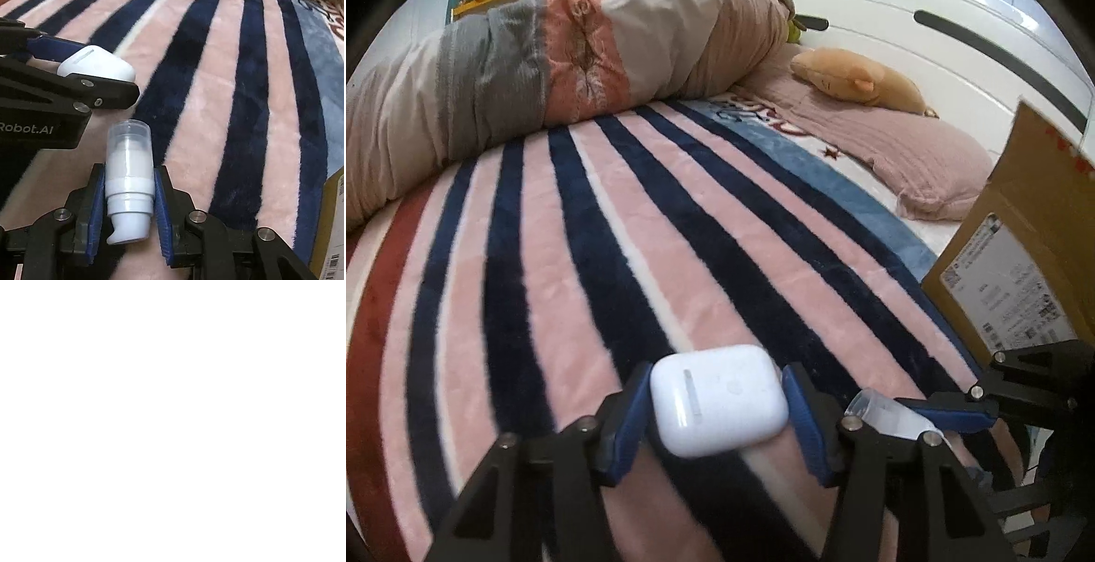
Q: Work out how far the small white pump bottle at (128,188) is from the camera's viewpoint. Tell me briefly.
A: I'd say 10.8 centimetres.
Q: Work out how far the spot at (309,229) is from the camera's viewpoint. Tell me briefly.
A: I'd say 13.0 centimetres.
Q: Work out how far the spot at (307,126) is from the camera's viewpoint. Tell me briefly.
A: I'd say 17.4 centimetres.
Q: Work out how far the spot at (316,107) is from the camera's viewpoint. Tell me briefly.
A: I'd say 18.7 centimetres.
Q: Work out how far the spot at (209,231) is from the camera's viewpoint. Tell me briefly.
A: I'd say 7.7 centimetres.
Q: Work out how far the spot at (259,80) is from the camera's viewpoint. Tell me briefly.
A: I'd say 19.4 centimetres.
